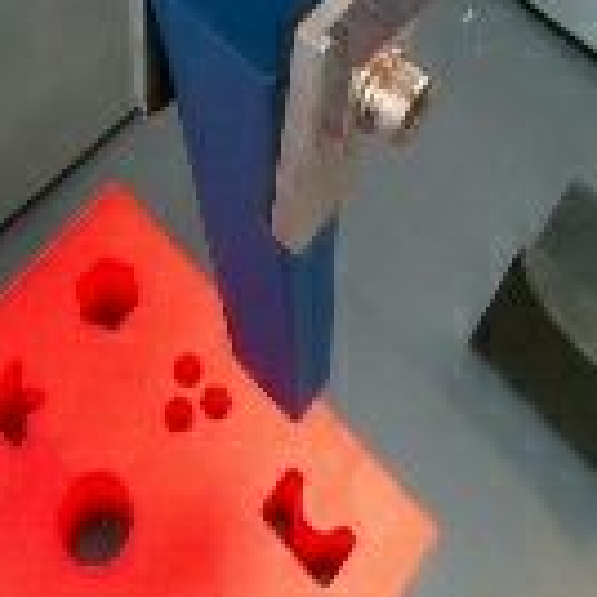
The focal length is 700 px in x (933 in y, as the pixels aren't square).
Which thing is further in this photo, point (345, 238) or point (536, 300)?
point (345, 238)

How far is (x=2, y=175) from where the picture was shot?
42.4 centimetres

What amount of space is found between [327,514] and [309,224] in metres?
0.216

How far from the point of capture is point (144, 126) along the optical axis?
1.593 ft

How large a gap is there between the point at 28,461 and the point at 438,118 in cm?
34.5

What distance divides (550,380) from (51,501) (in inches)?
11.03

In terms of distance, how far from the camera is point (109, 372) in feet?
1.159

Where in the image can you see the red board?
(82, 550)

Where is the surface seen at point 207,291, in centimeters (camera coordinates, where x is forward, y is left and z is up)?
(38.1, 5.0, 0.3)

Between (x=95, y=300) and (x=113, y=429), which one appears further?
(x=95, y=300)

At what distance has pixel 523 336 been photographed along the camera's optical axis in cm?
42.1

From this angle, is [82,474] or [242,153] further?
[82,474]

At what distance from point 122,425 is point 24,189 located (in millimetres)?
164

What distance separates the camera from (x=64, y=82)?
445mm

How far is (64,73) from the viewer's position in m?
0.444

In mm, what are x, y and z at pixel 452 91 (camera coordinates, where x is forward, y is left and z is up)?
(541, -113, 116)

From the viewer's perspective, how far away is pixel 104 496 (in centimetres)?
34.8

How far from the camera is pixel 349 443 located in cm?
35.9
